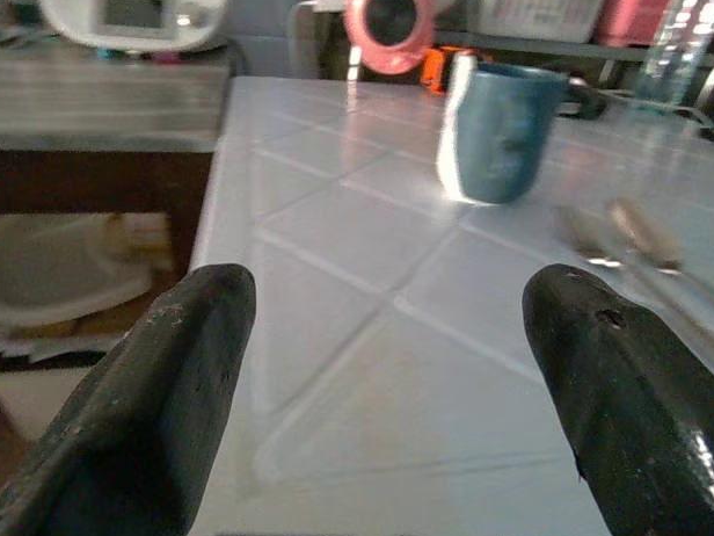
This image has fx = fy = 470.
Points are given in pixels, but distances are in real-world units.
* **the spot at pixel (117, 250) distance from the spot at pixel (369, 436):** 98 cm.
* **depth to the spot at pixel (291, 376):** 18 cm.
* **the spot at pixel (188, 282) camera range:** 9 cm.
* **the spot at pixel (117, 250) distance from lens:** 100 cm.
